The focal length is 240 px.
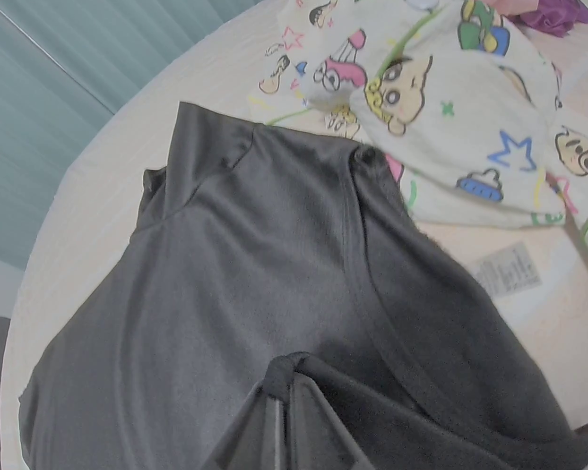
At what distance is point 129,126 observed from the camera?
0.56 metres

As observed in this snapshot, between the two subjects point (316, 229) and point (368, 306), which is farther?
point (316, 229)

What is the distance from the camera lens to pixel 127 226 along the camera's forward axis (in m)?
0.27

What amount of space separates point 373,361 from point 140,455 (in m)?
0.17

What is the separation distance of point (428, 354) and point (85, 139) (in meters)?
1.75

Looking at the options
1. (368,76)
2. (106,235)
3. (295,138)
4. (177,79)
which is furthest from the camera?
(177,79)

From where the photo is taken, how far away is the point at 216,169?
0.695 feet

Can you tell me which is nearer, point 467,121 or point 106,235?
point 467,121

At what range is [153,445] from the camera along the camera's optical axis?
0.374 feet

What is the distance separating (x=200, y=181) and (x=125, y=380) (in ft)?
0.59

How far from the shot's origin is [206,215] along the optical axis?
0.19 m

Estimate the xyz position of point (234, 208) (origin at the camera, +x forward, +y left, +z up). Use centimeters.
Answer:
(18.1, 4.4, 2.0)

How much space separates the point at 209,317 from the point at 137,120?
64.2 cm

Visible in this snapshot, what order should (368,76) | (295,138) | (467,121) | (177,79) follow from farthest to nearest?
(177,79)
(295,138)
(368,76)
(467,121)

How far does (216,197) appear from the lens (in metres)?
0.19

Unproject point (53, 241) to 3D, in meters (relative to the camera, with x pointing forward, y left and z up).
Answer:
(0.465, 0.621, -0.004)

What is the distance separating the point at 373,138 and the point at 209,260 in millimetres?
133

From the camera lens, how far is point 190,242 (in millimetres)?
187

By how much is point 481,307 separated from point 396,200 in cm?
6.6

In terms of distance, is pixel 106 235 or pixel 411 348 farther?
pixel 106 235

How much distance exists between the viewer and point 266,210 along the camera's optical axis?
0.559ft

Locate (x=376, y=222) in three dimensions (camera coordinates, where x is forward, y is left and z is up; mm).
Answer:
(130, -45, 7)

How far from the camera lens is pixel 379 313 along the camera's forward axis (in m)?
0.11
